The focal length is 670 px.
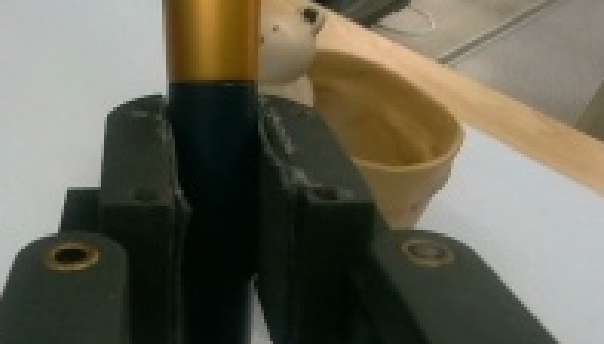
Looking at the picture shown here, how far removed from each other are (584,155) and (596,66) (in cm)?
207.6

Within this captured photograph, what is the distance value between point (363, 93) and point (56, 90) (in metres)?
0.165

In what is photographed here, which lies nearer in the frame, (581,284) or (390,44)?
(581,284)

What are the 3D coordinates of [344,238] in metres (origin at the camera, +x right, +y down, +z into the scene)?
(0.004, 0.007, 0.077)

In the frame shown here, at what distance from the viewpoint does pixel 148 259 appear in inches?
2.88

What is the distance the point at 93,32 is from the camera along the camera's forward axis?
39.5 cm

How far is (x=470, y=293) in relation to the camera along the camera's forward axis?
0.070m

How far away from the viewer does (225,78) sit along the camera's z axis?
8.4 centimetres

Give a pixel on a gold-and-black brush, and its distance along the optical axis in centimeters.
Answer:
(210, 38), 8.2 centimeters

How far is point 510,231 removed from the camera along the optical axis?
0.344 m

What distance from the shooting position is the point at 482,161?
38.6cm

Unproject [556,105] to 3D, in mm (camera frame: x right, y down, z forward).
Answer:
(703, -188, 2086)

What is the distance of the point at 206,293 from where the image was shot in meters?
0.093

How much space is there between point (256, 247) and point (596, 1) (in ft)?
10.059

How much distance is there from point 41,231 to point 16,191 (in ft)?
0.088

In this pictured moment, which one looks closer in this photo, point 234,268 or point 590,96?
point 234,268

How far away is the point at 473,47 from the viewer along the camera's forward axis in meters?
2.281

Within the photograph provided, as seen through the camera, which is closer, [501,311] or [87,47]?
[501,311]
